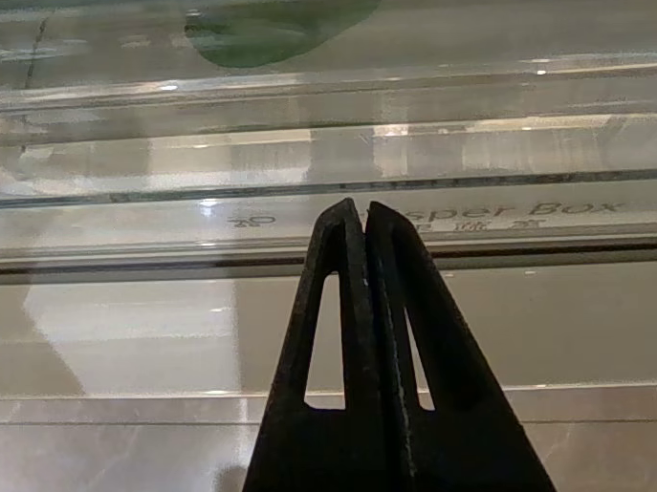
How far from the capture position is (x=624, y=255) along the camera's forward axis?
0.288 m

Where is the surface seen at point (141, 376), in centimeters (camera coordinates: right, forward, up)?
(-9.1, 29.6, -6.3)

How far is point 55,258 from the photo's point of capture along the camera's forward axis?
0.298 metres

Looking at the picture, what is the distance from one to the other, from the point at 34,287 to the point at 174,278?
72 millimetres

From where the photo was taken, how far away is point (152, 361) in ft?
0.974

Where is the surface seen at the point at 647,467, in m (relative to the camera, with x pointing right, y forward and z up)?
(0.494, 0.971, -0.344)

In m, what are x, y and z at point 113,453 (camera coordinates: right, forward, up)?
(-0.360, 1.017, -0.344)

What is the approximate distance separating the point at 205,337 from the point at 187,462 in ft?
2.603

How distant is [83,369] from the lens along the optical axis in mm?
300

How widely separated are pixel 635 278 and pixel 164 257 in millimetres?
220

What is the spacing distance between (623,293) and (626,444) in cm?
81.9

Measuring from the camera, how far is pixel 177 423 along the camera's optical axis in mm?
1016

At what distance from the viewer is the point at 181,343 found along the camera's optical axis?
29.7 centimetres

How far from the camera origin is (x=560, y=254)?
29.0 centimetres

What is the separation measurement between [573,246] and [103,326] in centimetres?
22.8

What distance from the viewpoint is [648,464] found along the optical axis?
3.188 ft

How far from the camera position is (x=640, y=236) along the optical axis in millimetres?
283

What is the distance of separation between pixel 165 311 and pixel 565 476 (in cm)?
86.9
